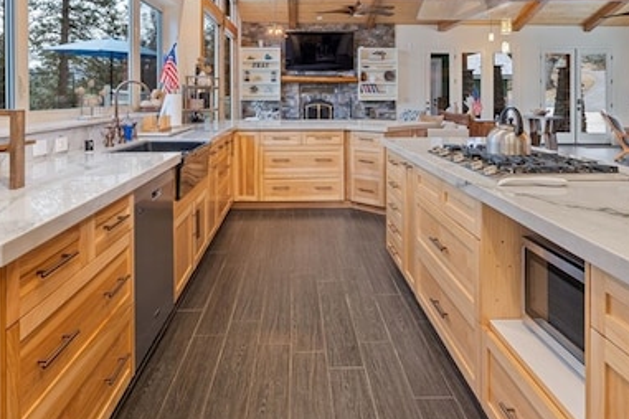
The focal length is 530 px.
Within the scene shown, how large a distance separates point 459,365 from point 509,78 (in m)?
10.8

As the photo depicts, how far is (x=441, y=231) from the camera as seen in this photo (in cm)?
246

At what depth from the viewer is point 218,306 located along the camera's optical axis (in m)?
3.17

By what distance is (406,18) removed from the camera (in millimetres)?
10188

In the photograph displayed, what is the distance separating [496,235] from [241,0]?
871cm

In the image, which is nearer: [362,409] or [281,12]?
[362,409]

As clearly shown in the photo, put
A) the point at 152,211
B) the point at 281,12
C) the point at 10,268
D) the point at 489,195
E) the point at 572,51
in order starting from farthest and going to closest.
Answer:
the point at 572,51, the point at 281,12, the point at 152,211, the point at 489,195, the point at 10,268

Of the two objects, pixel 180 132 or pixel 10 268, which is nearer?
pixel 10 268

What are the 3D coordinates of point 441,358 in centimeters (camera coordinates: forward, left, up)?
(252, -59, -68)

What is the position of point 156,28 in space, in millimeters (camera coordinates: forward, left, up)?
(5399, 1652, 1894)

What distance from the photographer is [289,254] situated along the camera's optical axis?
4.22 metres

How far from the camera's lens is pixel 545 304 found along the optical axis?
1737 millimetres

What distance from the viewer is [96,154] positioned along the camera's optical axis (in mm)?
3009

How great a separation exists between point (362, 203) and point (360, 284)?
2.40m

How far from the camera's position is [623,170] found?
2.10 m

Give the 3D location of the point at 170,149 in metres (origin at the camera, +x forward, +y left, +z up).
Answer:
(3.77, 1.02, 0.44)

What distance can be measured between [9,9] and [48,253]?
189cm

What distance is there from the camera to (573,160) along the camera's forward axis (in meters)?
2.26

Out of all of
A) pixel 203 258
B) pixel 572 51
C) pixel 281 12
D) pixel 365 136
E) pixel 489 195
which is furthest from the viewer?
pixel 572 51

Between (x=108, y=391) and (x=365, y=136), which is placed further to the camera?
(x=365, y=136)

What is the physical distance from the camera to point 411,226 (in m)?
3.17

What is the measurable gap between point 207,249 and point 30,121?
1789mm

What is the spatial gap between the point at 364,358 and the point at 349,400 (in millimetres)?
358
